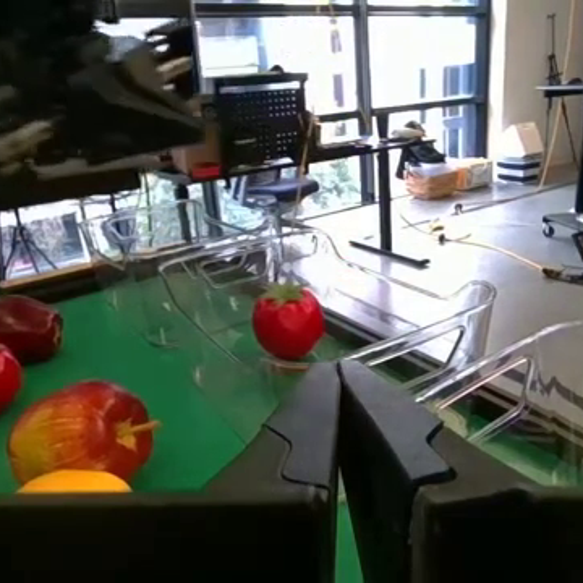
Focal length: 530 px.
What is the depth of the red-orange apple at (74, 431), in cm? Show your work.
Real span ≈ 8.4 cm
Opposite edges: (11, 433), (150, 429)
Apparent span = √((150 - 11)² + (433 - 429)²) = 139 px
Depth = focal length × real span / apparent span = 530 × 8.4 / 139 = 32.0 cm
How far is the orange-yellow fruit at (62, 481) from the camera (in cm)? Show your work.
Real span ≈ 5.1 cm
Opposite edges: (28, 481), (123, 481)
Apparent span = 123 - 28 = 95 px
Depth = focal length × real span / apparent span = 530 × 5.1 / 95 = 28.5 cm
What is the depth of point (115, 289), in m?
0.67
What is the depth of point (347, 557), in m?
0.28
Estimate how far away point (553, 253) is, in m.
3.43
